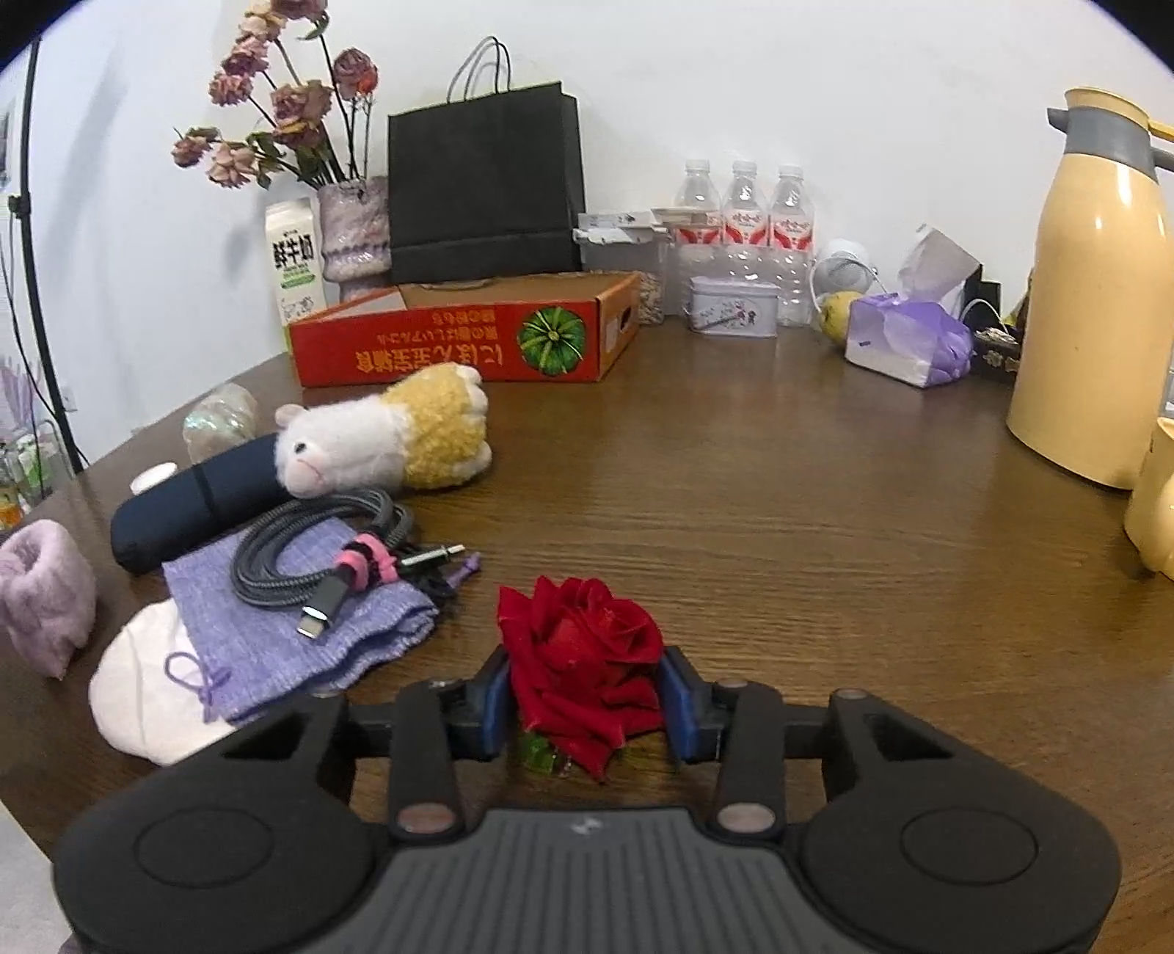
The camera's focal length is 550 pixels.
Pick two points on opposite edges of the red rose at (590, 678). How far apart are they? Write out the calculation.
Real span ≈ 4.7 cm
Edge pixels: (568, 579), (609, 757)
Apparent span = sqrt((609 - 568)^2 + (757 - 579)^2) = 183 px
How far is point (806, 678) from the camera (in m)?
0.172
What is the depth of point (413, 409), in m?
0.262
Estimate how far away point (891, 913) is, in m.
0.037
